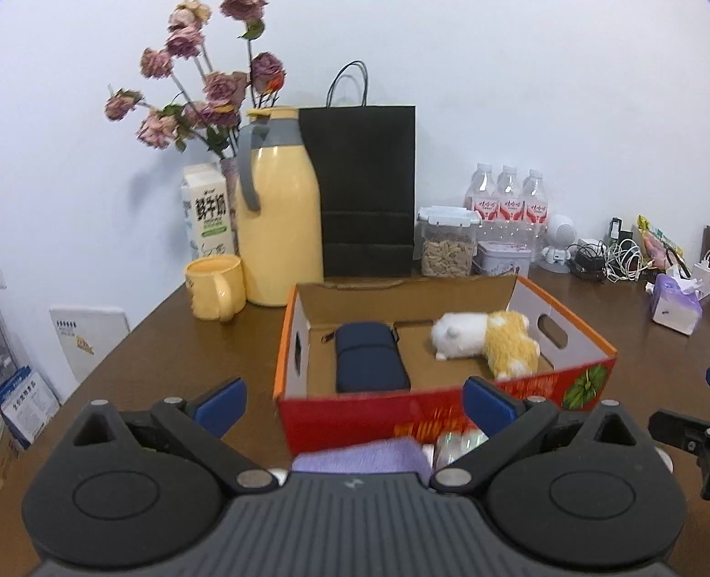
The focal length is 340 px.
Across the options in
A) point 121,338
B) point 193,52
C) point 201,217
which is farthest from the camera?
point 121,338

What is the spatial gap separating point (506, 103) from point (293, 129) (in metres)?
0.478

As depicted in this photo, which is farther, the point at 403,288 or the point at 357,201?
the point at 357,201

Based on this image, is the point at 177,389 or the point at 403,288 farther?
the point at 403,288

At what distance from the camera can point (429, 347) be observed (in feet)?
1.376

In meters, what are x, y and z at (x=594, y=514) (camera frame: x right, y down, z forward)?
(0.043, 0.040, 0.039)

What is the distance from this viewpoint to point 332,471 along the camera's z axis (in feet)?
0.703

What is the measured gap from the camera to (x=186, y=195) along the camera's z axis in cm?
54.6

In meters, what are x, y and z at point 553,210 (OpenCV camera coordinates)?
(0.475, -0.190, 0.704)

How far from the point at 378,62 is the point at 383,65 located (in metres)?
0.013

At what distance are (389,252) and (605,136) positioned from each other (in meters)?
0.641

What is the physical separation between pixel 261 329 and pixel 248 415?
17.7cm

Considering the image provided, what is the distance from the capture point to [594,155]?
0.640m

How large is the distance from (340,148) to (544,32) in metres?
0.584

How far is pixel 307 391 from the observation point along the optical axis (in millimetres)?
345

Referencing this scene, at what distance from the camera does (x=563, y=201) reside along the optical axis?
693 mm

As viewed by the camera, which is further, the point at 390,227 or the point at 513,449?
the point at 390,227

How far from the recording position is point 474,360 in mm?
385

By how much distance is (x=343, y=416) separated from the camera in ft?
0.789

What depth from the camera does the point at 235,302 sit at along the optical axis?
0.505 m

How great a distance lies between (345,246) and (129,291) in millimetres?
668

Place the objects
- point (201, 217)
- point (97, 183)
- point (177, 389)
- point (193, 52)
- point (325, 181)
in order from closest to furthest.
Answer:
point (177, 389) → point (193, 52) → point (201, 217) → point (325, 181) → point (97, 183)

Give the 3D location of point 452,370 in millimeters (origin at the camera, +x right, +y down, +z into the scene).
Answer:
(112, 94, 374)
